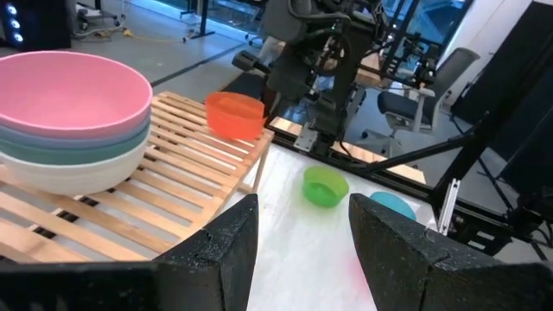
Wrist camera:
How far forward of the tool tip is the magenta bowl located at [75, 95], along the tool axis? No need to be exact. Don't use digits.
twenty-four centimetres
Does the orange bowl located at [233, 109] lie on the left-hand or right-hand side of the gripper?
left
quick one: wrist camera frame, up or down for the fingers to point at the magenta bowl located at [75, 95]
up
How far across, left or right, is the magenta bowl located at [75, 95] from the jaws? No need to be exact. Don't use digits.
left: twenty-five centimetres
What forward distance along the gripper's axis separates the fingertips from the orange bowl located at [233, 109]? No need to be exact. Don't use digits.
forty-two centimetres
